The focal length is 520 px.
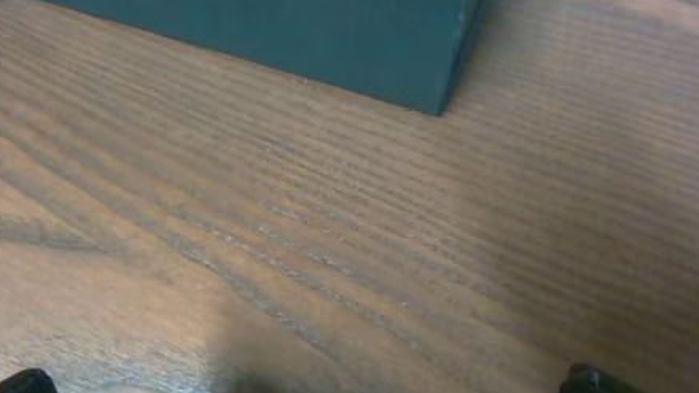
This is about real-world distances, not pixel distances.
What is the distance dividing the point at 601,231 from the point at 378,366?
0.084 m

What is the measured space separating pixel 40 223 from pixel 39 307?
1.22 inches

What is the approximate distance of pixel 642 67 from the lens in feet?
0.679

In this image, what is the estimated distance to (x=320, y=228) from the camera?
0.169 metres

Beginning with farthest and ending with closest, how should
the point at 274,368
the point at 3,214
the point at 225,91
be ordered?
the point at 225,91
the point at 3,214
the point at 274,368

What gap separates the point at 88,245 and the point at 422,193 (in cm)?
11.3

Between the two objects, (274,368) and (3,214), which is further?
(3,214)

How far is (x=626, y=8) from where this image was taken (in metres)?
0.224

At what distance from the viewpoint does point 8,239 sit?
16.4 centimetres

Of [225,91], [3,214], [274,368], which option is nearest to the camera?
[274,368]

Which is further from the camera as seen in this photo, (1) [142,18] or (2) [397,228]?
(1) [142,18]

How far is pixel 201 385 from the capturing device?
0.142 m

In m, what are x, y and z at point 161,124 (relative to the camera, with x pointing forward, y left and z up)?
(0.189, 0.071, 0.027)

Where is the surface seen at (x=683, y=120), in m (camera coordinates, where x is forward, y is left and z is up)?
(0.195, -0.118, 0.027)

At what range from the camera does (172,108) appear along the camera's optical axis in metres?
0.193

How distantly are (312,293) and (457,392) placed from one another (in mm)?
50

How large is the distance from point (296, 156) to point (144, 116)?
62 mm

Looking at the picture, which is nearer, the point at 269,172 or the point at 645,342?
the point at 645,342

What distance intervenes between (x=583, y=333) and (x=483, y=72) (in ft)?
0.335

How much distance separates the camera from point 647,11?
8.76 inches

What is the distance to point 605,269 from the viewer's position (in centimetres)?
16.4

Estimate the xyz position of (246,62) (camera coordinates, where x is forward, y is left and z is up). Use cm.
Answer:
(20.5, 4.2, 5.3)

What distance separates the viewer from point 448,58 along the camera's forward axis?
0.167 m
